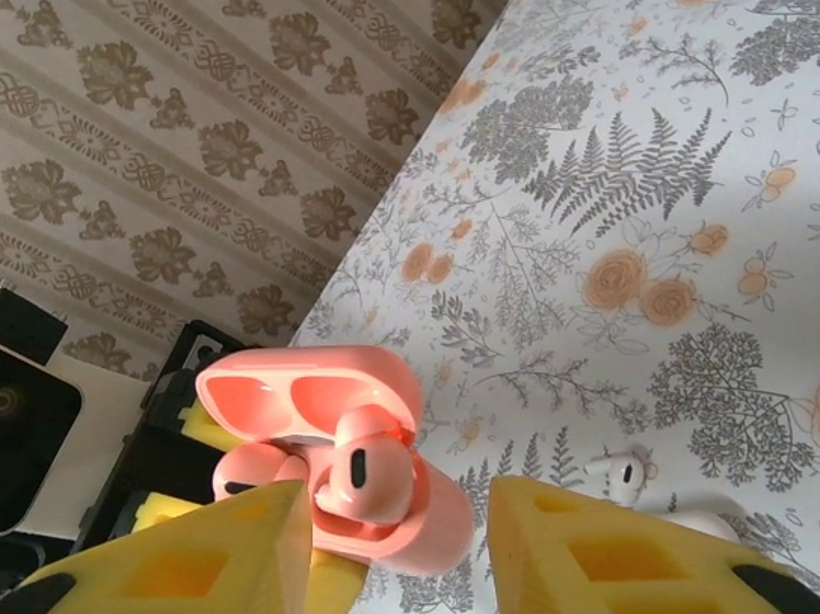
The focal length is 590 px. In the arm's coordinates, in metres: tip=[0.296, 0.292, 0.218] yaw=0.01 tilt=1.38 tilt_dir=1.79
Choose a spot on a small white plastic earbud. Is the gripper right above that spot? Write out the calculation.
Small white plastic earbud: at (615, 477)
Where the gripper would land: below the picture
Offset right in the picture ≈ -0.051 m
Offset up in the picture ≈ 0.098 m
Picture right, in the arm's axes = (cos(yaw), sin(yaw)) = (cos(0.01), sin(0.01)) = (1.000, 0.010)
Picture up, in the arm's axes = (-sin(yaw), cos(yaw)) = (-0.010, 1.000)
Move = offset right * picture right + offset up * picture up = -0.051 * (1.000, 0.010) + 0.098 * (-0.010, 1.000) = (-0.052, 0.097) m
Goal = tip + move = (0.296, 0.292) + (-0.052, 0.097) = (0.244, 0.389) m
Length of the move = sqrt((-0.052)^2 + 0.097^2) = 0.110 m
Lined up (within 0.02 m)? 0.110 >= 0.02, so no
